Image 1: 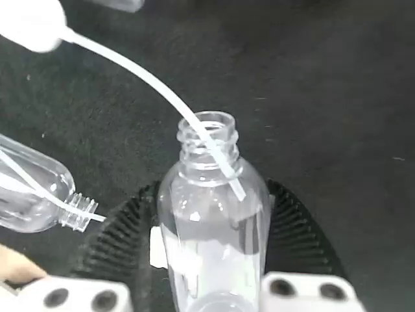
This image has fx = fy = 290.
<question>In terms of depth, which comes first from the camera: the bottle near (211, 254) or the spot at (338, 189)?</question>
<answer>That would be the bottle near (211, 254).</answer>
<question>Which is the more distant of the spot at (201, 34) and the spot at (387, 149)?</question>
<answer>The spot at (387, 149), it's more distant.</answer>
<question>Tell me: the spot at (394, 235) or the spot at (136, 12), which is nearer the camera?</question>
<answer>Pretty sure it's the spot at (136, 12).</answer>
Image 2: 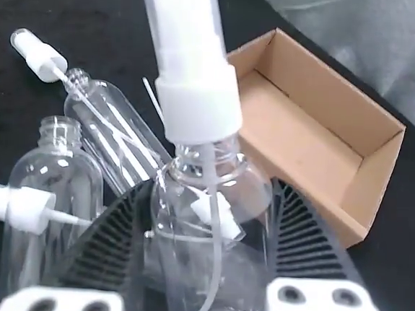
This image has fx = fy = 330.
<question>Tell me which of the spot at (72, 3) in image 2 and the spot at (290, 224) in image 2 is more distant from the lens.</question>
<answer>My answer is the spot at (72, 3) in image 2.</answer>
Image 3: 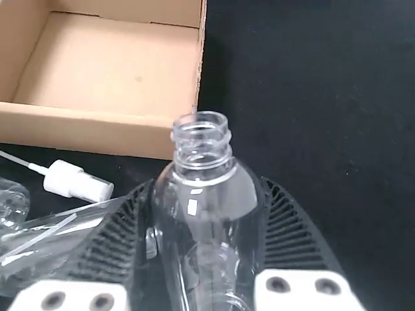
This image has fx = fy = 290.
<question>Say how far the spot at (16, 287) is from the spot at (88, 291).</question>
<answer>Somewhere around 0.141 m.</answer>
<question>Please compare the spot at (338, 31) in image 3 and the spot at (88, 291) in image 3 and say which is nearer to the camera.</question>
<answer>Closer: the spot at (88, 291) in image 3</answer>
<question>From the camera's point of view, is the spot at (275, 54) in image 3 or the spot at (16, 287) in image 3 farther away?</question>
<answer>The spot at (275, 54) in image 3 is further.</answer>
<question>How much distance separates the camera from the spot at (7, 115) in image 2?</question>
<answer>0.226 m from the camera.</answer>
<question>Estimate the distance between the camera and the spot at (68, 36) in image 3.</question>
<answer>Estimated at 0.275 m.</answer>
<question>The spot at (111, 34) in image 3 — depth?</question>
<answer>It's roughly 0.278 m from the lens.</answer>
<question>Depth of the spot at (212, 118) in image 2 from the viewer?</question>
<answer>The spot at (212, 118) in image 2 sits about 0.090 m away.</answer>
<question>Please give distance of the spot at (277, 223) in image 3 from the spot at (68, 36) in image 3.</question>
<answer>About 0.264 m.</answer>
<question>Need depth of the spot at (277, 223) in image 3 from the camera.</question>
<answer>0.102 m from the camera.</answer>
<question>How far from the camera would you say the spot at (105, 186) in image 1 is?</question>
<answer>0.176 m from the camera.</answer>
